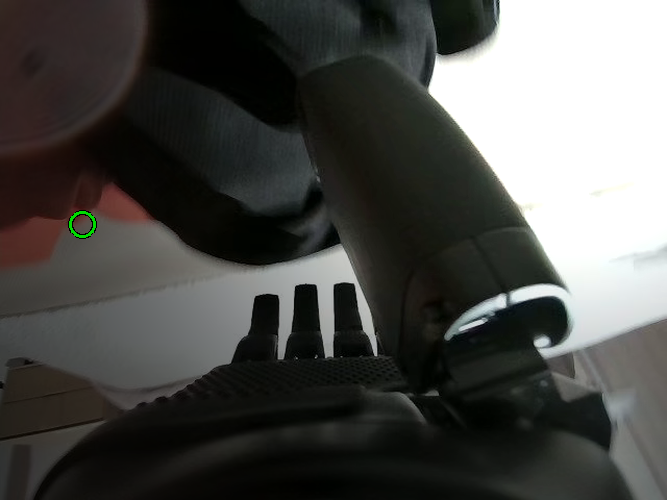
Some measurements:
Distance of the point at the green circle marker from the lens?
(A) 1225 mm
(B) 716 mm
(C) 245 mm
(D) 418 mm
C
